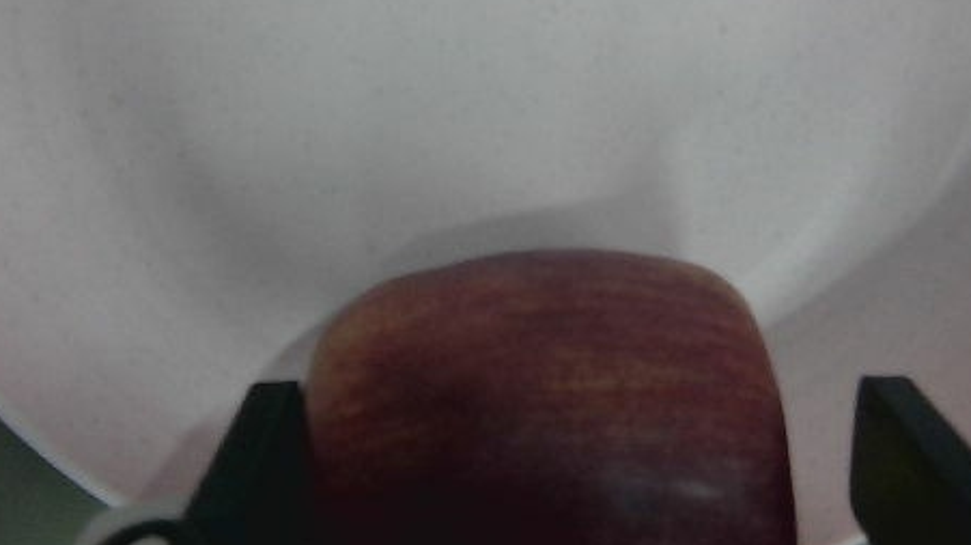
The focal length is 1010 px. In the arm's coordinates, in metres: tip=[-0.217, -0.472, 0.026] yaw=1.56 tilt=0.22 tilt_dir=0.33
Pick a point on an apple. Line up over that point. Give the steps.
Apple: pixel (552, 490)
Spot straight below the gripper: (576, 417)
Gap right in the image ≈ -0.008 m
Gap up in the image ≈ 0.019 m (measured parallel to the ground, though from here the point appears below the landing spot)
Image right, in the arm's axes = (cos(yaw), sin(yaw)) = (cos(1.56), sin(1.56)) = (0.011, 1.000)
Image up, in the arm's axes = (-sin(yaw), cos(yaw)) = (-1.000, 0.011)
Move = gap right × image right + gap up × image up = -0.008 × (0.011, 1.000) + 0.019 × (-1.000, 0.011) = (-0.019, -0.008) m
Target = tip + move = (-0.217, -0.472) + (-0.019, -0.008) = (-0.236, -0.480) m
Distance to move = √((-0.019)² + (-0.008)²) = 0.021 m
Lined up before the move (within 0.02 m)? 0.021 ≥ 0.02, so no
